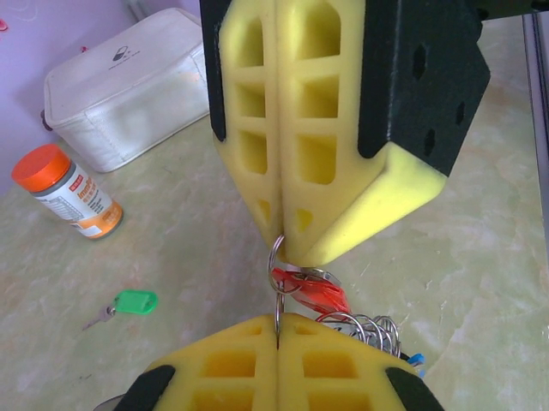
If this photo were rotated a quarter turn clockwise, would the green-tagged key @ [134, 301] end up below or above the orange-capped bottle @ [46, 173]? below
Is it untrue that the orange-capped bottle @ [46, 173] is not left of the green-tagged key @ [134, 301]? yes
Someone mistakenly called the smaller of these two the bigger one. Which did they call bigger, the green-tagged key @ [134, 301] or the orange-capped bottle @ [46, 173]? the green-tagged key
